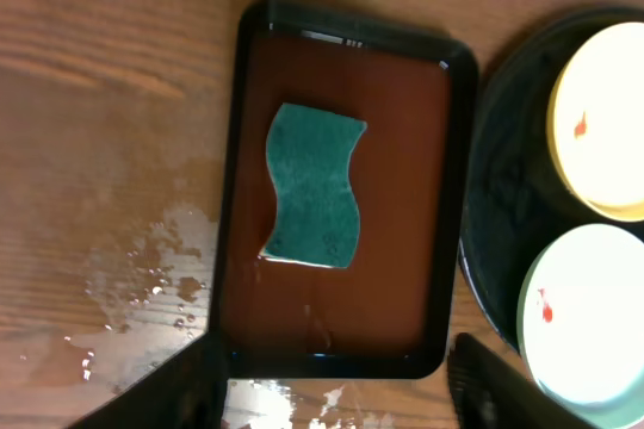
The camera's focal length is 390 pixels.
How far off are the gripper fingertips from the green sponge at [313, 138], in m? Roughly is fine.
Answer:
0.21 m.
